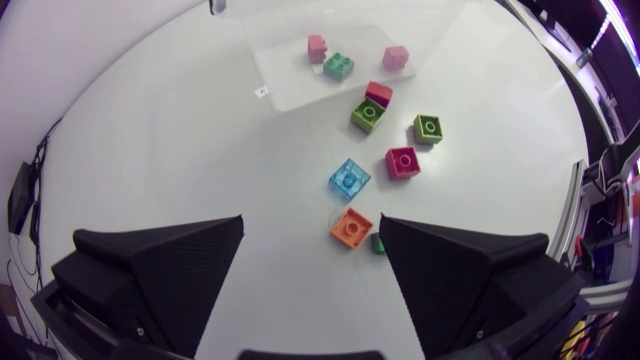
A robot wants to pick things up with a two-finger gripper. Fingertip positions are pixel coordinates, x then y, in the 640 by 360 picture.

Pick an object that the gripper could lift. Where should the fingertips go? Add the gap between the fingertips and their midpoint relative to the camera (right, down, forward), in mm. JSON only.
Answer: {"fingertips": [[408, 115], [441, 150]], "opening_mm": 64, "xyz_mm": [150, -40, 267]}

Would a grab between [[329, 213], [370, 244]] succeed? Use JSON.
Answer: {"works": true}

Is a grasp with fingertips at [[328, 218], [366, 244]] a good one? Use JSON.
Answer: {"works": true}

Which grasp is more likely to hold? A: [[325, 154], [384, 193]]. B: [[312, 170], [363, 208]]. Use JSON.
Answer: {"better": "A", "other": "blocked"}

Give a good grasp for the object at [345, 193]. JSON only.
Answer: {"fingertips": [[330, 167], [366, 199]]}

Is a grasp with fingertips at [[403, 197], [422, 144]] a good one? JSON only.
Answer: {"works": false, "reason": "slips"}

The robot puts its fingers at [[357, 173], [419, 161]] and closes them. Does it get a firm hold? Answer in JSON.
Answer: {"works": false, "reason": "blocked"}

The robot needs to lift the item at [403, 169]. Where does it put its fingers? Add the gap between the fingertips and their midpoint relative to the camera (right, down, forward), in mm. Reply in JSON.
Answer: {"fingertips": [[394, 137], [404, 197]], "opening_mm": 74, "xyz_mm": [104, 4, 252]}

